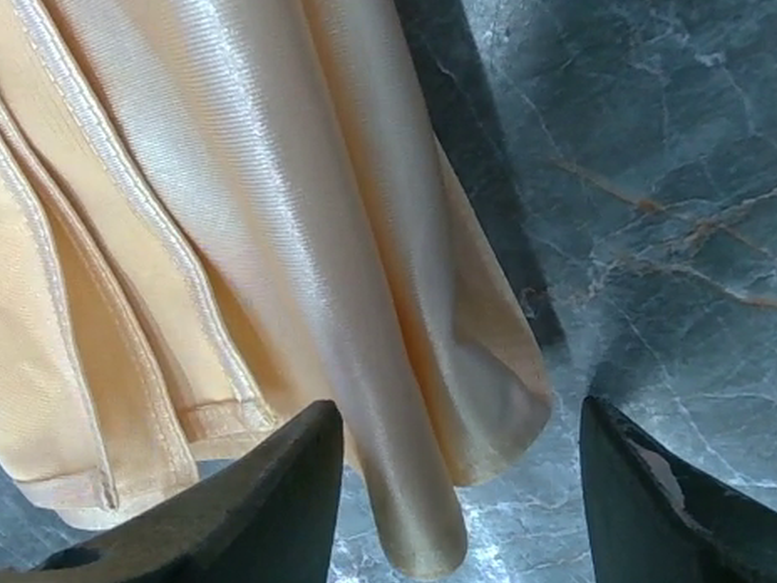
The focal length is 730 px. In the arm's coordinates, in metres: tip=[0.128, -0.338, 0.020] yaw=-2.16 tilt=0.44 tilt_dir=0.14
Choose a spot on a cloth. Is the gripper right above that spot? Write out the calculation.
Cloth: pixel (87, 114)
Where the gripper would land: (457, 417)
Offset right in the picture ≈ -0.076 m
Offset up in the picture ≈ 0.055 m
Picture right, in the arm's axes = (cos(yaw), sin(yaw)) = (cos(-2.16), sin(-2.16)) = (-0.556, -0.831)
Picture up, in the arm's axes = (-sin(yaw), cos(yaw)) = (0.831, -0.556)
Move = offset right × picture right + offset up × picture up = -0.076 × (-0.556, -0.831) + 0.055 × (0.831, -0.556) = (0.088, 0.033) m
New position = tip + move = (0.128, -0.338) + (0.088, 0.033) = (0.216, -0.305) m
Length of the move = √(0.088² + 0.033²) = 0.094 m
Lined up (within 0.02 m)? 0.094 ≥ 0.02, so no
